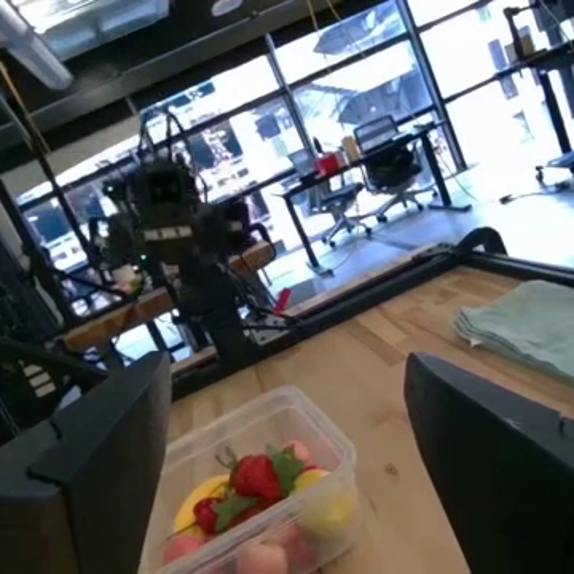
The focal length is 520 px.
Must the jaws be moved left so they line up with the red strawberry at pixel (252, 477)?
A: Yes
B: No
A

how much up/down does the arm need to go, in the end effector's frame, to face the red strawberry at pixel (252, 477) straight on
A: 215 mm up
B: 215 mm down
B

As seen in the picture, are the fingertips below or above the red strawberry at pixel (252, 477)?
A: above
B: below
A

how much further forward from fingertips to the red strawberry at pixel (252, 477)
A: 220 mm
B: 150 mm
A

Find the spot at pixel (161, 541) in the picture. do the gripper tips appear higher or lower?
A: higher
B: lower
A

